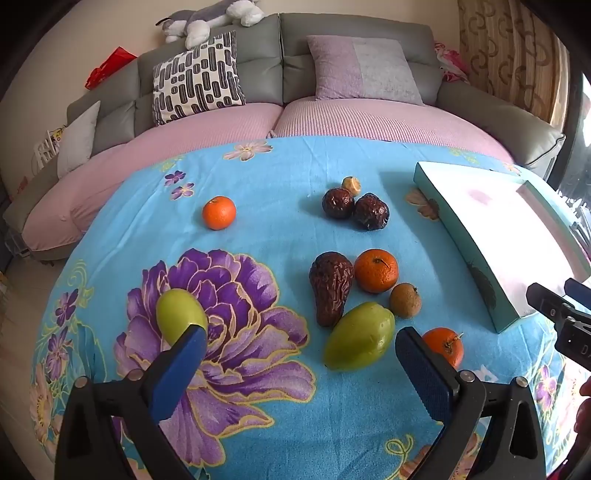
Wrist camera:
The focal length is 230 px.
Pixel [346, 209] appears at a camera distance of 22 cm.
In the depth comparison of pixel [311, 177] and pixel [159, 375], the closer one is pixel [159, 375].
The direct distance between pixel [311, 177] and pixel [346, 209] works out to 10 cm.
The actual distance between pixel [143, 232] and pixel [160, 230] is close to 3 cm.
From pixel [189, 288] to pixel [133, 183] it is 32 cm.
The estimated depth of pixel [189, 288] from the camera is 18 cm.
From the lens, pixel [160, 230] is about 24 cm away.
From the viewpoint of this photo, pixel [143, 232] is 24 cm away.
